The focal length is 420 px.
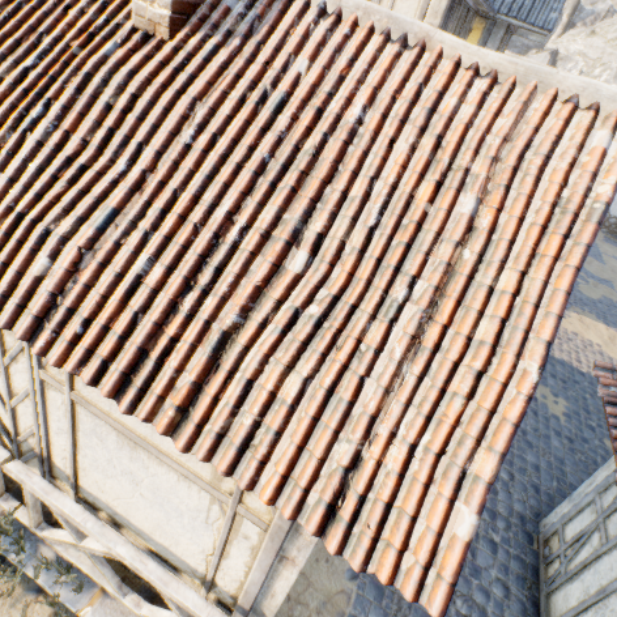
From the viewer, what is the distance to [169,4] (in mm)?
3950

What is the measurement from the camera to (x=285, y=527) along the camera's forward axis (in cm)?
341

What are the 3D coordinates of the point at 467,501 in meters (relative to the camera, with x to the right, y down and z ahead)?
(1.10, 1.31, 2.99)

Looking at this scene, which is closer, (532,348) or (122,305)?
(532,348)

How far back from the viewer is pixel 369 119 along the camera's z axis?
3.72 meters

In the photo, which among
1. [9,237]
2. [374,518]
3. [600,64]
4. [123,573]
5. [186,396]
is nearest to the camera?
[374,518]

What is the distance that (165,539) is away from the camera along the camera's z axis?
4.58 m

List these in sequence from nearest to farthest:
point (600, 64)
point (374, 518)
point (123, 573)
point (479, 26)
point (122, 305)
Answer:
point (374, 518)
point (122, 305)
point (123, 573)
point (479, 26)
point (600, 64)

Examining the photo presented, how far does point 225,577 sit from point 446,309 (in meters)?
3.36

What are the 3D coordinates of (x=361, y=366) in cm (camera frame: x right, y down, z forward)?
(41, 43, 323)

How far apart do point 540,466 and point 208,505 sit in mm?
6866

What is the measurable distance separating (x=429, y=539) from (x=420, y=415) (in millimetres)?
784

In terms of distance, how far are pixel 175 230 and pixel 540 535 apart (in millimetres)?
7189

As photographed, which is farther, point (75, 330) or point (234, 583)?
point (234, 583)

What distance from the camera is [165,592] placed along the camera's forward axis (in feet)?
13.9

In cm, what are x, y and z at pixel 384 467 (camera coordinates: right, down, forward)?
(56, 113, 314)

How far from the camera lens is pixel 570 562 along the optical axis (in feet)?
19.4

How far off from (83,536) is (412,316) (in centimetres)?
417

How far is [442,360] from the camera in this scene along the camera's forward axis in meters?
3.22

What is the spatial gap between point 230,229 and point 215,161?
67 cm

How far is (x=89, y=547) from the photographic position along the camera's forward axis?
4.61 metres

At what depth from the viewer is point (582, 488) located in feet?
20.8

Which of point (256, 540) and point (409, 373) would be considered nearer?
point (409, 373)
